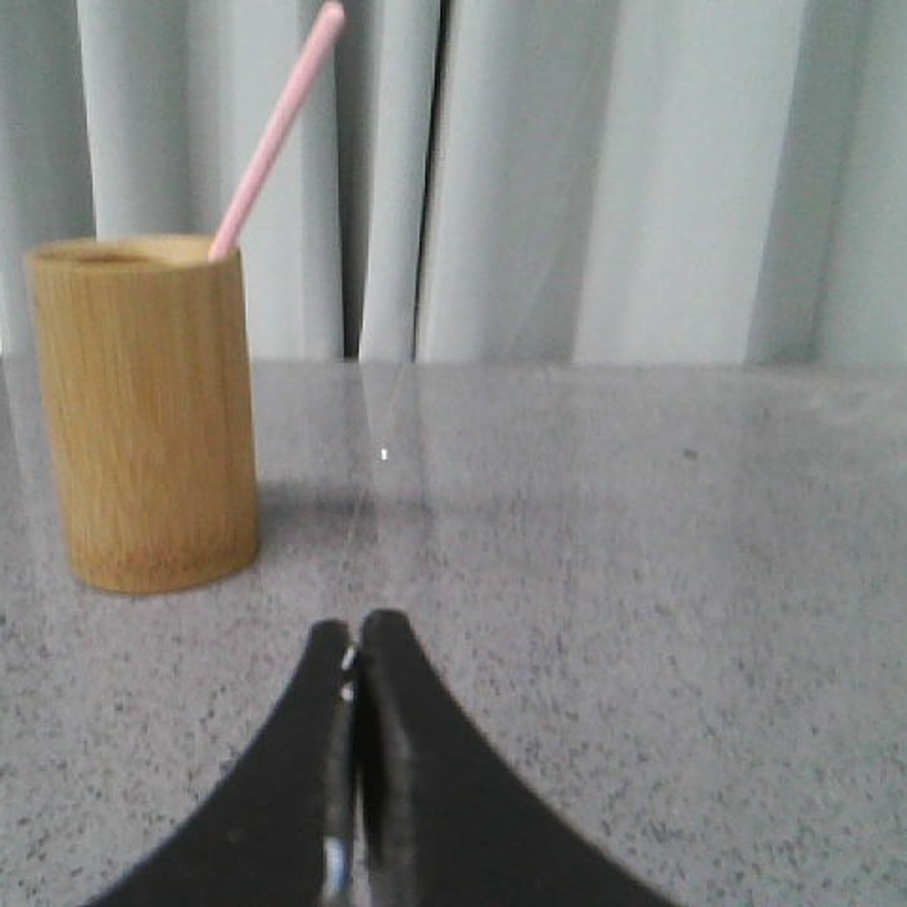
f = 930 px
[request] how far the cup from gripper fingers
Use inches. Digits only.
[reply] 8.9
